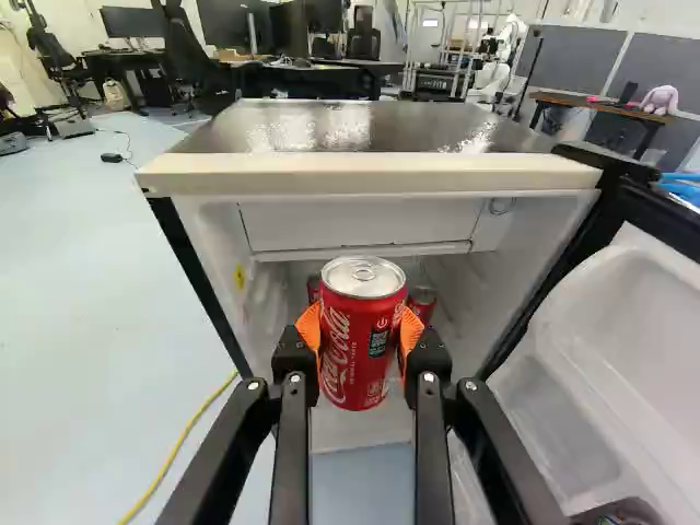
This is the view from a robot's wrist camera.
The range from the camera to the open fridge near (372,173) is 23.1 centimeters.
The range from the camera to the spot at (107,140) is 289.8 centimeters.
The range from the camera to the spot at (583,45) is 217.7 centimeters.
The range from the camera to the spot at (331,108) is 44.8 centimeters.
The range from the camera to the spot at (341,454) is 73.3 centimeters.
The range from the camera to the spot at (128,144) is 277.9 centimeters.
